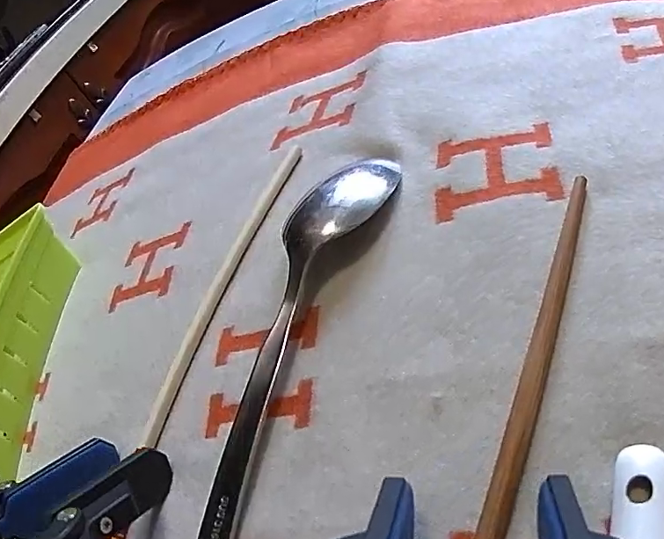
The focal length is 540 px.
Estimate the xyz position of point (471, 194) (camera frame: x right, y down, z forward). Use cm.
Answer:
(4.9, -2.7, 18.6)

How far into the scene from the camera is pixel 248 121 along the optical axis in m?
0.307

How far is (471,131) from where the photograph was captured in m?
0.209

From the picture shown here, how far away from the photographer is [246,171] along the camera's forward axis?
270 mm

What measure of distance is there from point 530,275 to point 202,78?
0.328 meters

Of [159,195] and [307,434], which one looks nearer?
[307,434]

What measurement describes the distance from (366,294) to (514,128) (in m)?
0.089

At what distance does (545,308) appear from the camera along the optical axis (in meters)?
0.142

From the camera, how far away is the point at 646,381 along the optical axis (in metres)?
0.117

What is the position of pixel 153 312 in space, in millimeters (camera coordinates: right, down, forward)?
(-83, 17, 238)

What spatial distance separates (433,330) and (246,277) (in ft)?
0.294

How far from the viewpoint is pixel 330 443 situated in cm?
15.3

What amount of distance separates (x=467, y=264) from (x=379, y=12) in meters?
0.233

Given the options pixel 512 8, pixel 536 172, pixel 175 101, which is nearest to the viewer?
pixel 536 172

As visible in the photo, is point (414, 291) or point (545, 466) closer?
point (545, 466)

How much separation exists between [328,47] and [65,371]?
242mm

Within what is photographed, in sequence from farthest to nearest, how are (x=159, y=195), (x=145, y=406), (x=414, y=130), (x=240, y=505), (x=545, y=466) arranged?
(x=159, y=195), (x=414, y=130), (x=145, y=406), (x=240, y=505), (x=545, y=466)

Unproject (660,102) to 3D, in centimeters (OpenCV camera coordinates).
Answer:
(12.1, -7.1, 17.4)

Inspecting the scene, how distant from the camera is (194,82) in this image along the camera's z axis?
39.8 centimetres

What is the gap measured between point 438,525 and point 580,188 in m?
0.115

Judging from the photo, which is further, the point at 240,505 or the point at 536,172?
the point at 536,172

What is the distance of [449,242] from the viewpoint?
17.7 cm

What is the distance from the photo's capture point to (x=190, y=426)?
185 millimetres
